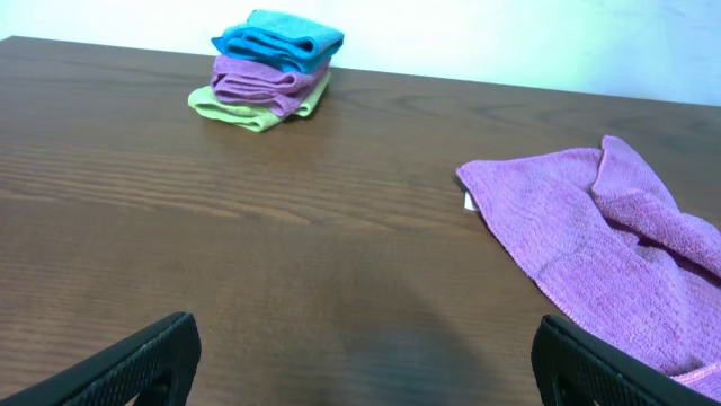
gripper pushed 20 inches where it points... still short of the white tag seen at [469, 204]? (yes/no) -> No
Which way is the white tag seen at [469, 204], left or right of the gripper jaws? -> Right
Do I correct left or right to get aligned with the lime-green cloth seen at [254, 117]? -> Left
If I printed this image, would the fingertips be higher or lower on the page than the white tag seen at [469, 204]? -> Lower
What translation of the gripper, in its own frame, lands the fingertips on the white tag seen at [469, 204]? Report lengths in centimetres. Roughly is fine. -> 11 centimetres right, then 9 centimetres down, then 26 centimetres forward
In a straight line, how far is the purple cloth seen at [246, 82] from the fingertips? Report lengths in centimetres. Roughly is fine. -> 38 centimetres
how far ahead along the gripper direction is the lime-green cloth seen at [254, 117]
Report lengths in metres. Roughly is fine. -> 0.35 metres
